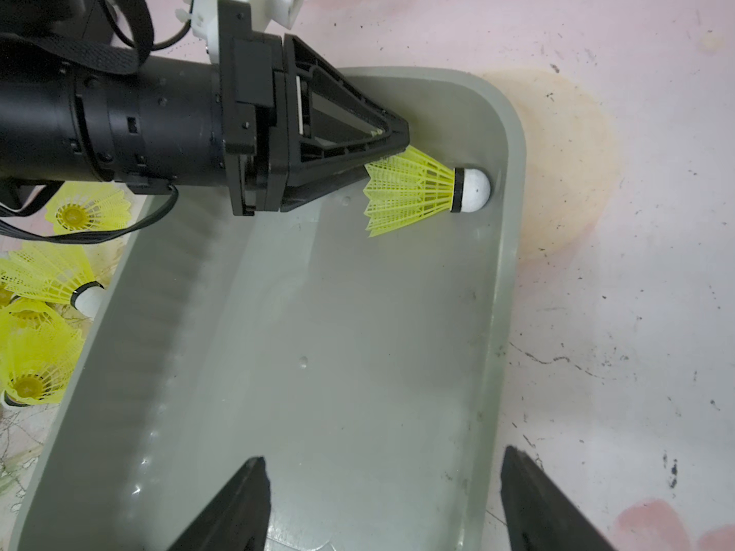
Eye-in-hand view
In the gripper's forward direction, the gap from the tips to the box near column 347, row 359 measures twelve centimetres.
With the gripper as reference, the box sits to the left.
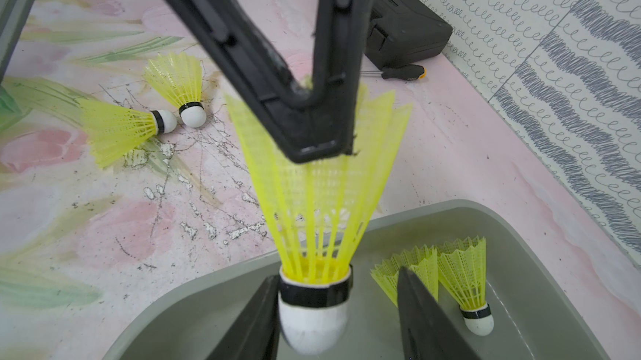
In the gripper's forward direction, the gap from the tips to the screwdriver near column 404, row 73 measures forty centimetres.
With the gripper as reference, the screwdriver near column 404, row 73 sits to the right.
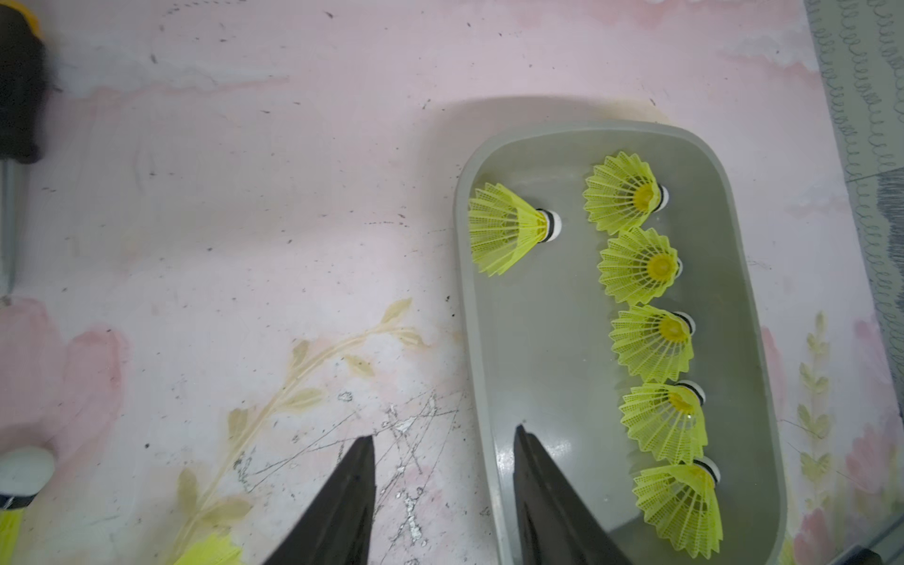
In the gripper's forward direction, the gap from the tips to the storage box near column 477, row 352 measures ten centimetres.
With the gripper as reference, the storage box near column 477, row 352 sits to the right.
